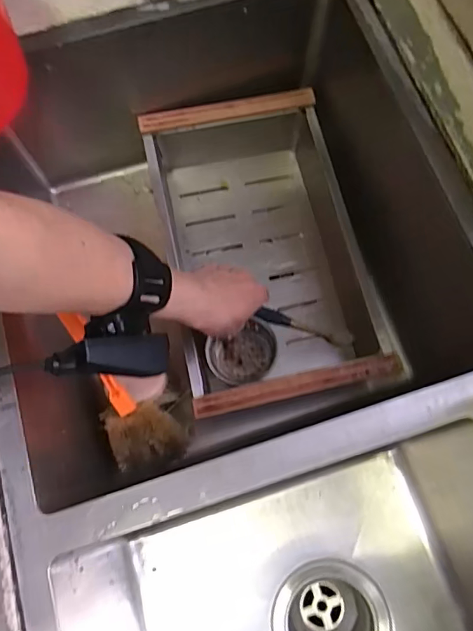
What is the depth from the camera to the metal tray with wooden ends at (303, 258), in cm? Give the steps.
Edge pixels: (242, 99), (301, 396)
Physical size parallel to the image plane ≈ 33.8 cm
Size in pixels = √((301 − 242)² + (396 − 99)²) = 303 px
Focal length ≈ 480 px
Distance = focal length × physical size ÷ size in pixels = 480 × 33.8 ÷ 303 = 53.5 cm
